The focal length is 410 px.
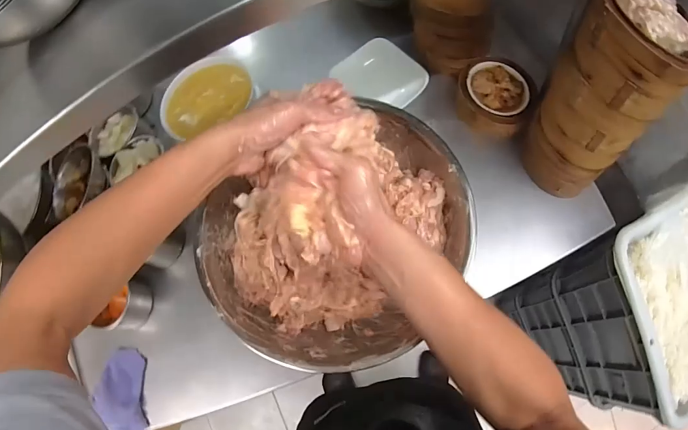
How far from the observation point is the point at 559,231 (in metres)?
0.635

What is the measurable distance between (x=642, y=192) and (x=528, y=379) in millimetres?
482

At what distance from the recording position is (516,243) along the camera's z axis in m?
0.655

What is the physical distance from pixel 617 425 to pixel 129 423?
1.692 m

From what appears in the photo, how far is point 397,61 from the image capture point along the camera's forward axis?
2.376 ft

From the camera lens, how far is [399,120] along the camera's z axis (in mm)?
593

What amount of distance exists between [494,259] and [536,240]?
0.085m

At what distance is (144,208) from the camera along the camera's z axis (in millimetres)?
277

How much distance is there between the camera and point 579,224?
0.629 m

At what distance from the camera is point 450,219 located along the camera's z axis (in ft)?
1.901

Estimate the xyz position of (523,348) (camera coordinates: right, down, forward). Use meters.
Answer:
(0.160, 0.109, 0.313)

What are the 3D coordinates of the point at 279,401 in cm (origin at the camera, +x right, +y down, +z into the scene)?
(-23.3, 70.4, 140.0)

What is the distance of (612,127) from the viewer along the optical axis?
16.56 inches

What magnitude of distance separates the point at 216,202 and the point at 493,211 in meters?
0.459

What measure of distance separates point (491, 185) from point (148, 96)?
2.389 ft

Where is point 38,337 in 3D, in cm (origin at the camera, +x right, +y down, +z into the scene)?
(-19.8, 7.7, 20.0)

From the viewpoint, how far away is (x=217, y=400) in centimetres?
60.1
